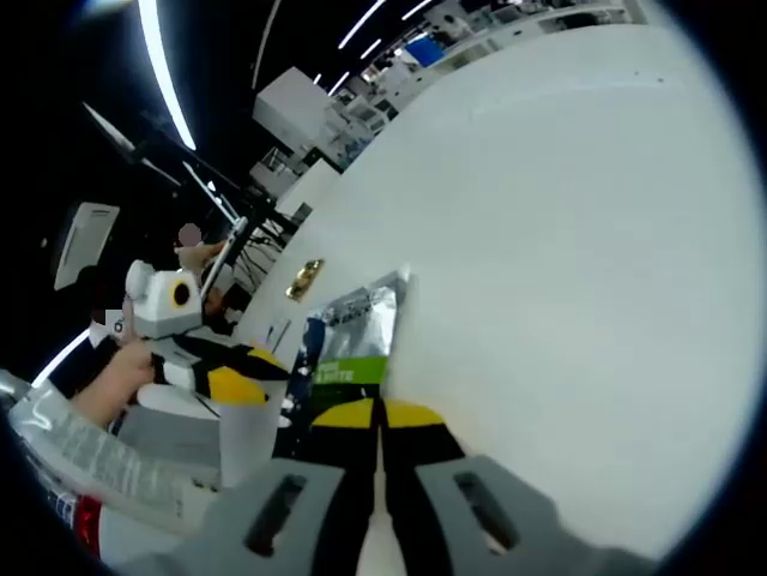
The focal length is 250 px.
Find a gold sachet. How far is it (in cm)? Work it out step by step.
Location: (303, 279)
Edges: (291, 298), (317, 259)
Size in pixels = √((317 - 291)² + (298 - 259)²) = 47 px
True size ≈ 6.3 cm
Distance from the camera = focal length · true size / size in pixels = 250 · 6.3 / 47 = 33.5 cm
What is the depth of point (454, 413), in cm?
9.2
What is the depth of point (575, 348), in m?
0.07
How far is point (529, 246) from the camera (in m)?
0.11
